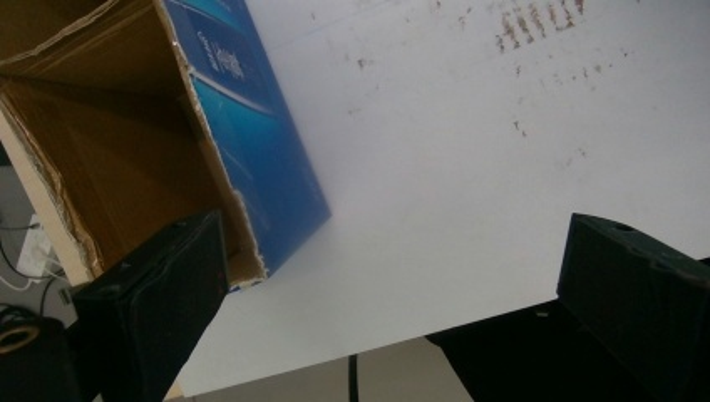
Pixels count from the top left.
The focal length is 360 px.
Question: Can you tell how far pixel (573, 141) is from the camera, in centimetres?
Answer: Around 30.8 centimeters.

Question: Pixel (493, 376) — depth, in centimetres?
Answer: Around 43.1 centimeters.

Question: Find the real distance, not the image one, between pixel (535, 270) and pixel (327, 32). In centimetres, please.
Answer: Around 28.2 centimeters.

